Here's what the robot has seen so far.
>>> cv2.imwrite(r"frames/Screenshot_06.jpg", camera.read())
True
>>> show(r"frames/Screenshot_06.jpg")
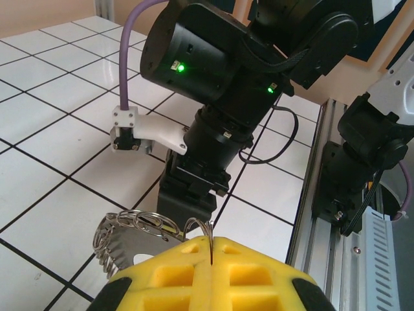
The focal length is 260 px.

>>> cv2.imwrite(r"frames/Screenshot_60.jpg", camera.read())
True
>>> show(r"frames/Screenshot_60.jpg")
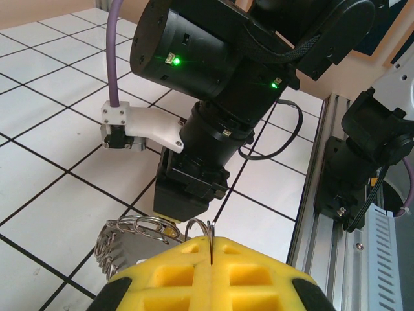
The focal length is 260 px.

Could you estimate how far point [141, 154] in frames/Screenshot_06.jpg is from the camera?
approximately 396 mm
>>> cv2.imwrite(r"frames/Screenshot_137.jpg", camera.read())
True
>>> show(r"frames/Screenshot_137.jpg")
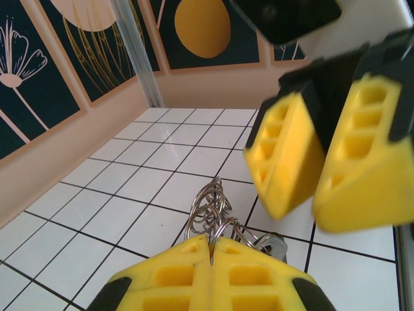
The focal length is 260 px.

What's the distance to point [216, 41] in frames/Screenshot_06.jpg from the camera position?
approximately 179 mm
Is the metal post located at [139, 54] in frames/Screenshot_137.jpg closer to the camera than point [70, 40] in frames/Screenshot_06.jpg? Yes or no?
no
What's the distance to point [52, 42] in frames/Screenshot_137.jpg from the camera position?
approximately 633 mm
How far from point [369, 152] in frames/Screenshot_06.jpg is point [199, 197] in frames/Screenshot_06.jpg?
approximately 243 mm
